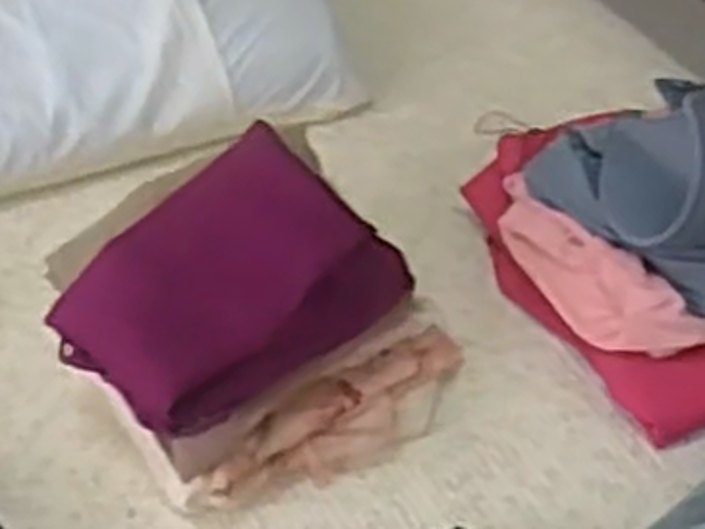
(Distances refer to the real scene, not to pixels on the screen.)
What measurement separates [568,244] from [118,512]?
1.444 feet

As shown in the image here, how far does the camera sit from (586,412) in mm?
1171

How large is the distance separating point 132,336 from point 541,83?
0.58 meters

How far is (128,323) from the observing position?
1000mm

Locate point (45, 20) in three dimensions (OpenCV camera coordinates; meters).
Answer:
(-0.299, -0.238, 1.272)

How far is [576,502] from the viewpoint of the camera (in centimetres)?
108.9

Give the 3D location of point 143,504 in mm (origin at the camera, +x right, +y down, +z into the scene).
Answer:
(-168, 194, 1073)

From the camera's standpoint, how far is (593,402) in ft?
3.84

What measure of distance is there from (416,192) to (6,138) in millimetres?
399

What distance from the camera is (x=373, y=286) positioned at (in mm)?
1035

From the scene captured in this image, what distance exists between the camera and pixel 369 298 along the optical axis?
1.03 m

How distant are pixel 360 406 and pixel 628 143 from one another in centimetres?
35.6

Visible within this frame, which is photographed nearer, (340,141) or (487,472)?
(487,472)

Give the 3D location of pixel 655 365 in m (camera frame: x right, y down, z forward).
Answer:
(0.253, 0.084, 1.133)

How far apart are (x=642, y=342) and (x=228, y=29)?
0.51m

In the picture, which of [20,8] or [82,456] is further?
[20,8]

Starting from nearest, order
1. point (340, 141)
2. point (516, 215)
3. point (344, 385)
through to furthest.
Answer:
point (344, 385) < point (516, 215) < point (340, 141)

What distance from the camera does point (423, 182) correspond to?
1.32 metres

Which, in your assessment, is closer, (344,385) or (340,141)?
(344,385)

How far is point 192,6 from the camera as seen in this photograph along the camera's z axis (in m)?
1.29

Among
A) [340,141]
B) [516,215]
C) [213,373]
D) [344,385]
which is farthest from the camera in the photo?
[340,141]

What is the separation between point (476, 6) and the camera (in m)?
1.45

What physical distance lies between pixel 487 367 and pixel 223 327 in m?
0.30
